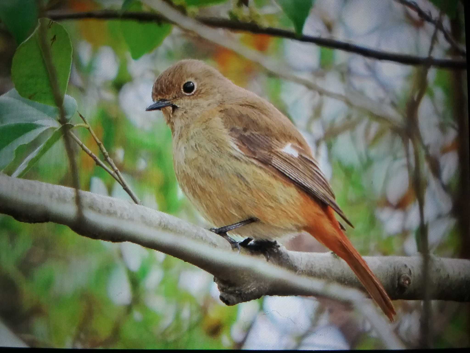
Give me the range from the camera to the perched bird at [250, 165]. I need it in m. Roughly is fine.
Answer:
I'd say 0.30 m.
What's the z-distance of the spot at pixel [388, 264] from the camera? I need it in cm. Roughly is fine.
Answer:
Close to 31 cm.
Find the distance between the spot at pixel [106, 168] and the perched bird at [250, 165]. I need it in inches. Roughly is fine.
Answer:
Roughly 2 in in a straight line.
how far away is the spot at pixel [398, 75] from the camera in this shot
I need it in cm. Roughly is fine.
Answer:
Depth: 32 cm.
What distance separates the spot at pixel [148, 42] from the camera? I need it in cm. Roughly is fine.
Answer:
Around 30 cm.
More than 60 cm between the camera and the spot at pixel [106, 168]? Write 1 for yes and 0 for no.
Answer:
0
